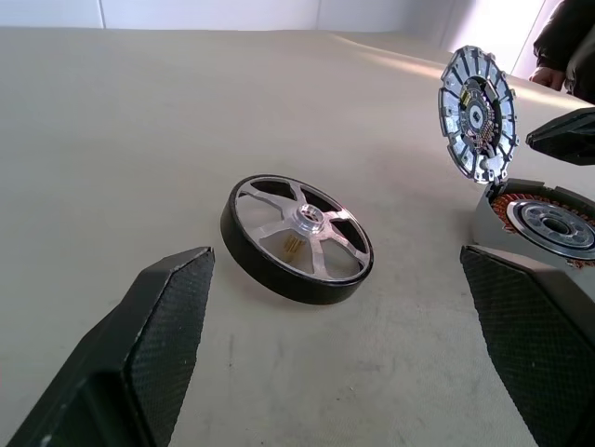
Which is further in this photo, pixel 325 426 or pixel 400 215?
pixel 400 215

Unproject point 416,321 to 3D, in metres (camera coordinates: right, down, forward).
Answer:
(0.060, 0.047, 0.184)

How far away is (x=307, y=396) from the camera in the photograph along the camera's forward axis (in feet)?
0.468

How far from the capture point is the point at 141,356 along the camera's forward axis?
0.199 feet

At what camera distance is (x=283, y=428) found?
13.1cm

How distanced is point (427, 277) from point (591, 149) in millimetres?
121

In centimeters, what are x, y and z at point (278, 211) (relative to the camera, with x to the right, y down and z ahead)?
(-1.1, -0.9, 20.7)

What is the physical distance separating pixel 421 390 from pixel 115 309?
5.28 inches

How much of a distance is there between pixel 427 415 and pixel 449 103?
0.178 meters

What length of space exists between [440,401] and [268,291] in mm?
90

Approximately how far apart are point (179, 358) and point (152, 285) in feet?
0.056

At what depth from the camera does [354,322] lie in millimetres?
177

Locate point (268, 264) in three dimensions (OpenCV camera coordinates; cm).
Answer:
(-1.3, 1.6, 15.8)

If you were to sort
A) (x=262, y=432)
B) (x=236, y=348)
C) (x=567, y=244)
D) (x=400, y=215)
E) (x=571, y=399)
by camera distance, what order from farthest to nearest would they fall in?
(x=400, y=215)
(x=567, y=244)
(x=236, y=348)
(x=262, y=432)
(x=571, y=399)

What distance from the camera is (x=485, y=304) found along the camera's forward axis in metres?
0.090

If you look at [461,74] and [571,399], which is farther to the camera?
[461,74]

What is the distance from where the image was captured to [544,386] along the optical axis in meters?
0.069

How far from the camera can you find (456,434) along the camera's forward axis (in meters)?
0.142

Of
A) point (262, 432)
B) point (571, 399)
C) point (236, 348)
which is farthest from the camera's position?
point (236, 348)

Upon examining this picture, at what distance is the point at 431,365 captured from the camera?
0.541 ft

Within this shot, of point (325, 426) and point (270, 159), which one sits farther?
point (270, 159)

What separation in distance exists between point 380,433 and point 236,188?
12.6 cm

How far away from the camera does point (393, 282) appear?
20.5cm
